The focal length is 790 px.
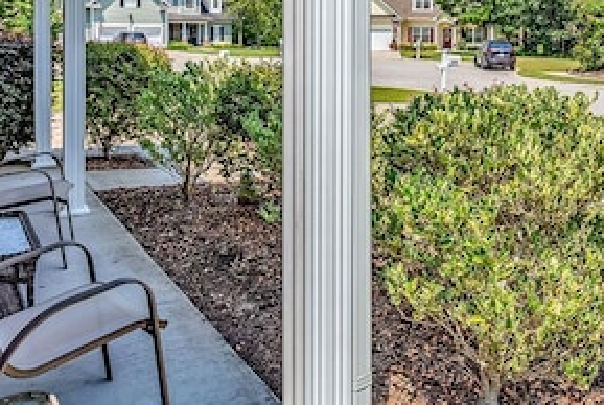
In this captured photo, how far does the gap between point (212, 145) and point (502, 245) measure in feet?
12.5

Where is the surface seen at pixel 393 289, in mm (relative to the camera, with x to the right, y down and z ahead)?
(373, 347, 3154)

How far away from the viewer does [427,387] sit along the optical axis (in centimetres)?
351

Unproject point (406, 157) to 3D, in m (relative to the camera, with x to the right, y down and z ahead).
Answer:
(0.51, -0.22, 3.78)

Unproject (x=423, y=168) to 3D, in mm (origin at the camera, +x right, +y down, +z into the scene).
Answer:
(562, -160, 3592)

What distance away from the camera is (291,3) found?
2149 mm

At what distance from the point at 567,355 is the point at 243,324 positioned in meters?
1.90

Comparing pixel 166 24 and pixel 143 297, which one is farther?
pixel 166 24

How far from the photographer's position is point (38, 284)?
16.0 feet

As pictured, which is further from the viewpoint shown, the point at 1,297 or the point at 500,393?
the point at 1,297

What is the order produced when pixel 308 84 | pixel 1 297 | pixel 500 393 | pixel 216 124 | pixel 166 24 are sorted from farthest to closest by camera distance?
1. pixel 166 24
2. pixel 216 124
3. pixel 1 297
4. pixel 500 393
5. pixel 308 84

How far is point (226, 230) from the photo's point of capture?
6.19 meters

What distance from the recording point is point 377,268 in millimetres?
4821

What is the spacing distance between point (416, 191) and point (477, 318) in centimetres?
61

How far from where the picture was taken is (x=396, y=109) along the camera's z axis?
4136 mm

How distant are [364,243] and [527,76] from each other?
75.8 ft

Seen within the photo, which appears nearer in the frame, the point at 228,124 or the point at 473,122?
the point at 473,122

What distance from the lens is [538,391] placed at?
3399mm

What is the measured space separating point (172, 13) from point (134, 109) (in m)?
37.4

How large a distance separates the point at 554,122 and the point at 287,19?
1.91 m

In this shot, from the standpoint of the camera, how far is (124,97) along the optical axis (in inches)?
350

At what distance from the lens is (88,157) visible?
9.48 meters

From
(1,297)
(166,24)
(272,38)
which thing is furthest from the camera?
(166,24)
